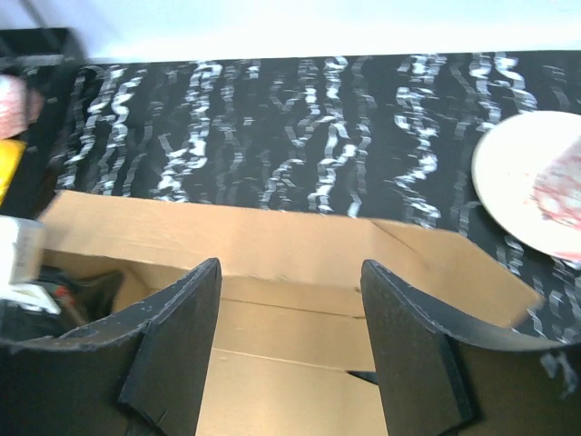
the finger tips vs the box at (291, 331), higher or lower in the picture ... higher
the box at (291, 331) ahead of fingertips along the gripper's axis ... 8.2 cm
